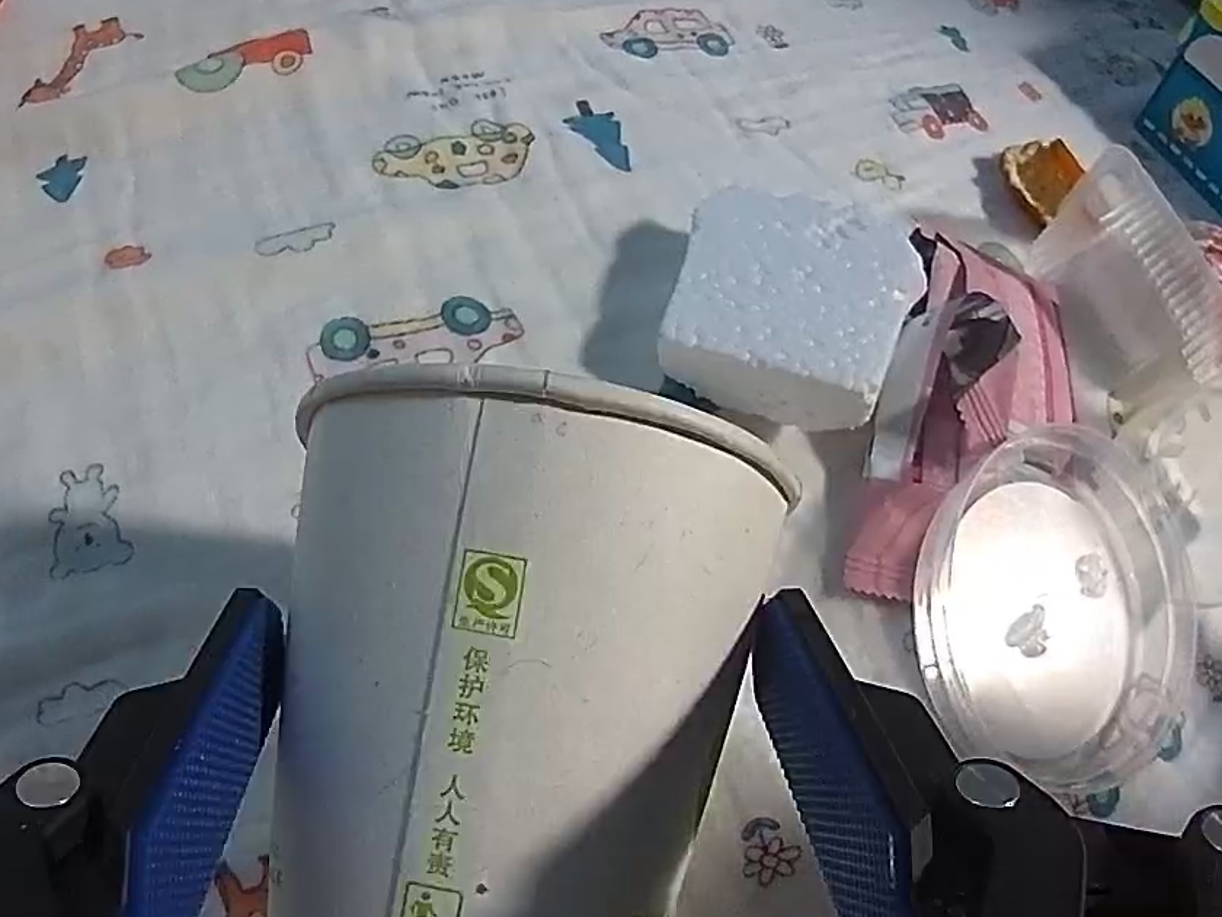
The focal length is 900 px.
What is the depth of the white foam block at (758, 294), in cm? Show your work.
Real size ≈ 5.9 cm
Edges: (679, 271), (900, 337)
Size in pixels = √((900 − 679)² + (337 − 271)²) = 231 px
Depth = focal length × real size ÷ size in pixels = 900 × 5.9 ÷ 231 = 23.0 cm
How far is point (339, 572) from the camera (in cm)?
10.2
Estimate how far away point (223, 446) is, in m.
0.20
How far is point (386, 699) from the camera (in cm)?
9.4
